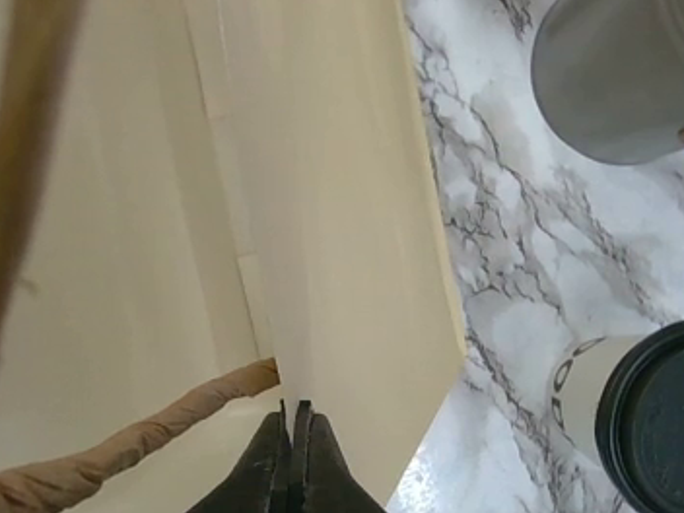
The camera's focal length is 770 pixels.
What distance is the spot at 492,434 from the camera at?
16.6 in from the camera.
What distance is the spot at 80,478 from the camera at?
5.6 in from the camera.
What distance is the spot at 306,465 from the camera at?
4.3 in from the camera.
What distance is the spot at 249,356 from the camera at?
10.2 in from the camera.
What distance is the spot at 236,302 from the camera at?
10.1 in from the camera.
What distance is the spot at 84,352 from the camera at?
7.8 in from the camera.
